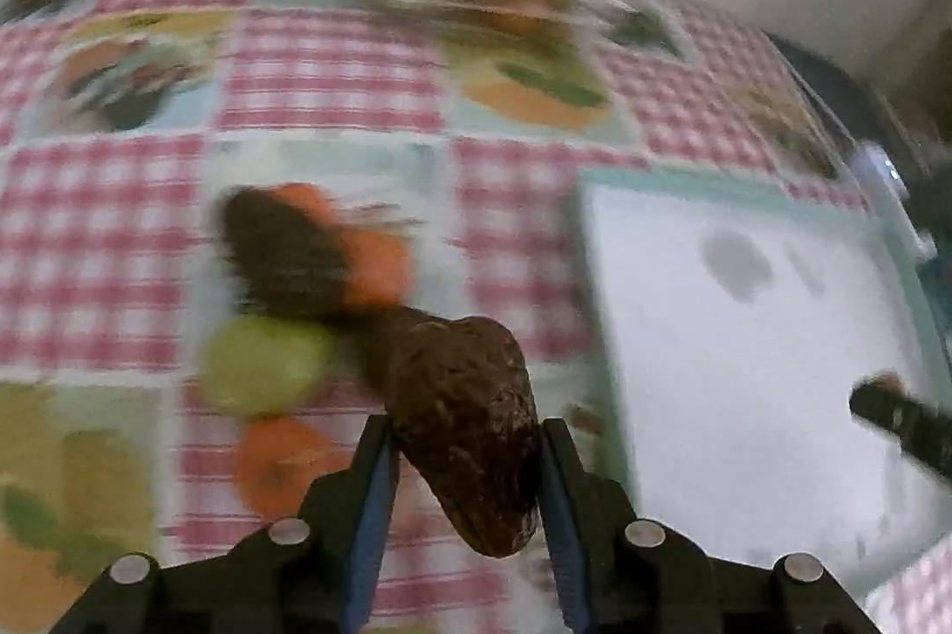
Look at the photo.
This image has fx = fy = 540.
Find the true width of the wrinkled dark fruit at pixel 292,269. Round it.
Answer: About 0.03 meters.
